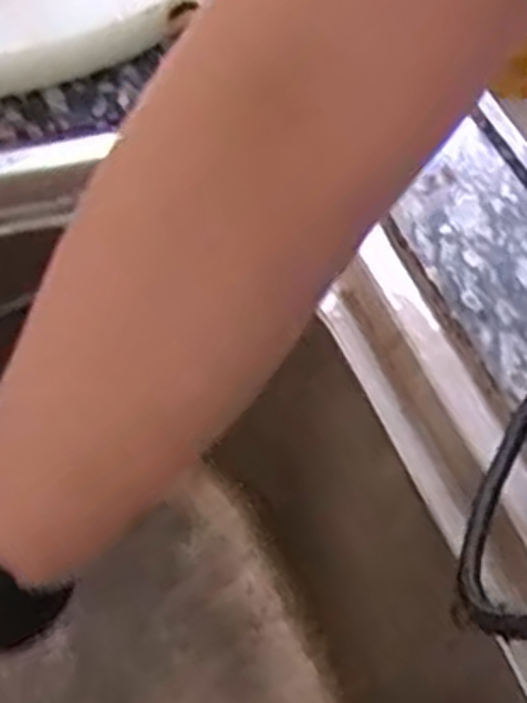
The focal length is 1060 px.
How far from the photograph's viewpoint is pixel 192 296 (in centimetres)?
28.5

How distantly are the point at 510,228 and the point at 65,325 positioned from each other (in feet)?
0.763

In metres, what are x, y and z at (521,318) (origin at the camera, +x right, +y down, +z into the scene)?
(0.104, -0.014, 0.424)

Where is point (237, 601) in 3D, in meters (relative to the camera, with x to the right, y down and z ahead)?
(-0.013, 0.126, 0.536)

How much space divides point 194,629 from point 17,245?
0.207m

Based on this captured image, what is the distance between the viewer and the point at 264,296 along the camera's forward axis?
11.48 inches

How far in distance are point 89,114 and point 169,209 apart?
0.769 ft

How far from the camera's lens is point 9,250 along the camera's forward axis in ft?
1.542

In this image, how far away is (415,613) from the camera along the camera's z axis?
1.691ft

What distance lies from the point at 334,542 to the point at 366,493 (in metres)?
0.029

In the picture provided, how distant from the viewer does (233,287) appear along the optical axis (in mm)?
287

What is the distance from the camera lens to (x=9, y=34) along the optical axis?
49.3 cm

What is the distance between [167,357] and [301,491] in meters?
0.238

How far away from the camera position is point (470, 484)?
0.402 meters

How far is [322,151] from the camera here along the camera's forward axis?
26.9 cm

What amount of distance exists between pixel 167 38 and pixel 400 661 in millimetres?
325

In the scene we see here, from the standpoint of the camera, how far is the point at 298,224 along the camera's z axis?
0.280 meters

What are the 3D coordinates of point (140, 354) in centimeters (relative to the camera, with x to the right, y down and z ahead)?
(-3.4, 0.1, 29.1)
